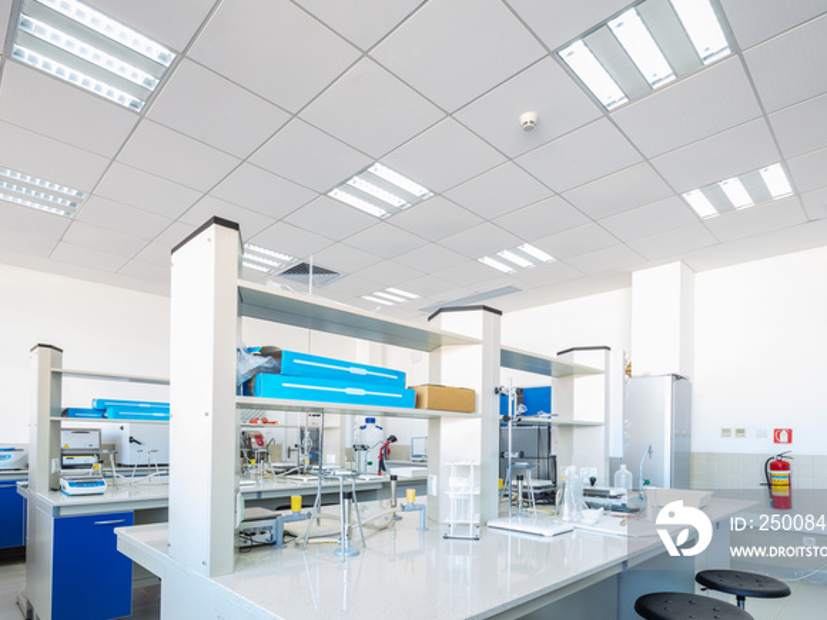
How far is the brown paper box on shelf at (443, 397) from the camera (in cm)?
227.3
